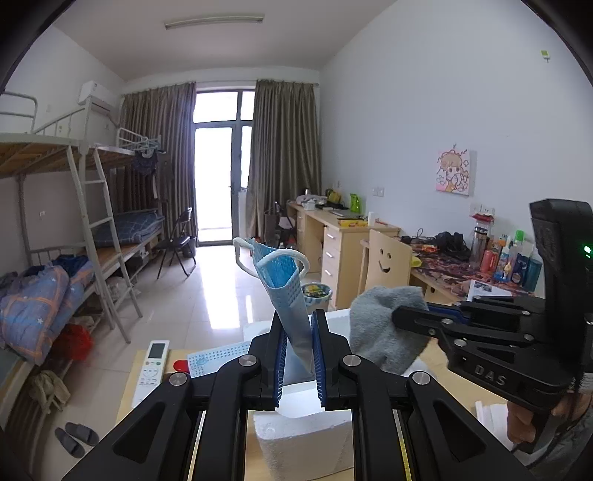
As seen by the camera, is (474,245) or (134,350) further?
(134,350)

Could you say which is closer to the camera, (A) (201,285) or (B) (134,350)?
(B) (134,350)

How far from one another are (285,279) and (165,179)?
346.2 centimetres

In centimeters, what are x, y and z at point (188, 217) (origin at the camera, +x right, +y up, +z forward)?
(-125.8, 46.2, 237.8)

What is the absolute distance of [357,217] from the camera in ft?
6.938

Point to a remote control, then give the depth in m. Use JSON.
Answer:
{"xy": [152, 366], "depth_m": 0.336}

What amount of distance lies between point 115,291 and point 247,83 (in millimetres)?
3383

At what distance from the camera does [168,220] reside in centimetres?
303.6

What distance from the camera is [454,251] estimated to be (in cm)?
106.0

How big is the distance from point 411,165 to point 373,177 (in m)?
0.581

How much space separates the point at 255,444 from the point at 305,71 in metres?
4.278

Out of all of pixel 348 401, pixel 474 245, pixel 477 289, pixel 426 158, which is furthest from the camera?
pixel 426 158

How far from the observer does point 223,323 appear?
5.524ft

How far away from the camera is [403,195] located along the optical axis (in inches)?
67.09

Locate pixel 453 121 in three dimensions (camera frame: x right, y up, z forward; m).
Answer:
(1.020, 0.890, 1.035)

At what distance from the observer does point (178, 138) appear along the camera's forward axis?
2.736 m

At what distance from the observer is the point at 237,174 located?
131.50 inches

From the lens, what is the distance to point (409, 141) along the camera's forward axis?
1508 mm
